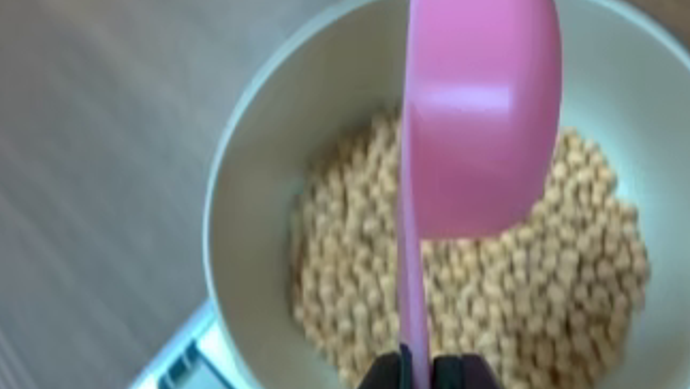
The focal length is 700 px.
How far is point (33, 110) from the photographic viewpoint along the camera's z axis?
393mm

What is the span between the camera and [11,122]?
393 mm

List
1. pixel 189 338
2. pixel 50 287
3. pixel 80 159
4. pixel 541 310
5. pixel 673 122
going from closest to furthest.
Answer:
pixel 673 122 < pixel 541 310 < pixel 189 338 < pixel 50 287 < pixel 80 159

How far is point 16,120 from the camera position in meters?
0.393

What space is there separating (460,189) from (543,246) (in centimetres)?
12.2

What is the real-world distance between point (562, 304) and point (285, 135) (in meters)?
0.116

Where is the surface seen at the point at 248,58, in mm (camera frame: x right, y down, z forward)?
(-50, -73, 373)

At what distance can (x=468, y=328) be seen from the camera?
24.0 cm

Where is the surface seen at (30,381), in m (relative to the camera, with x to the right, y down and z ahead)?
(-0.138, 0.082, 0.335)

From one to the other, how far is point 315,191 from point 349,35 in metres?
0.060

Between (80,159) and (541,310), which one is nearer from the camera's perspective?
(541,310)

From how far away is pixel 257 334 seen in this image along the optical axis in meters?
0.224

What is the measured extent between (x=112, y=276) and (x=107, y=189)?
4.6cm

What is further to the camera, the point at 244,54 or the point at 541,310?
the point at 244,54

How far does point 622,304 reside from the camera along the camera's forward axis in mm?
238

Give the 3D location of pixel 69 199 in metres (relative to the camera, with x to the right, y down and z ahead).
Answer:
(-0.136, 0.002, 0.366)

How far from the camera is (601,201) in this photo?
0.252 metres

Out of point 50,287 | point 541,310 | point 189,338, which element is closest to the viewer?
point 541,310

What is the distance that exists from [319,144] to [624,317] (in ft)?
0.422

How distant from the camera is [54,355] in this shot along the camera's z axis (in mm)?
336

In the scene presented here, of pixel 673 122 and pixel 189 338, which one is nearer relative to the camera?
pixel 673 122

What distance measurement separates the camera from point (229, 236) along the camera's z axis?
0.759 ft

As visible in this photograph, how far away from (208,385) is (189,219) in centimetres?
8.5
